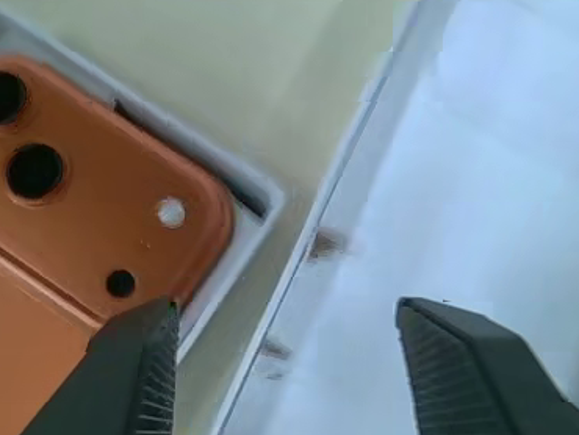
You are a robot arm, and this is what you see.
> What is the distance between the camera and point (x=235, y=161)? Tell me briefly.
17.1 centimeters or so.
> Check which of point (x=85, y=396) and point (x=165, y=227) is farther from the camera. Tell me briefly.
I'd go with point (x=165, y=227).
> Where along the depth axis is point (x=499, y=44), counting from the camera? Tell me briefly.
Approximately 21.0 centimeters.
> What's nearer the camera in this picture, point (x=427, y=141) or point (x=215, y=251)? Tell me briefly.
That would be point (x=215, y=251).
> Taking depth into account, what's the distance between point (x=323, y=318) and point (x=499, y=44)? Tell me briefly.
It comes to 10.7 centimeters.
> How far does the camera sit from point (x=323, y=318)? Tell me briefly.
17.6 centimeters or so.
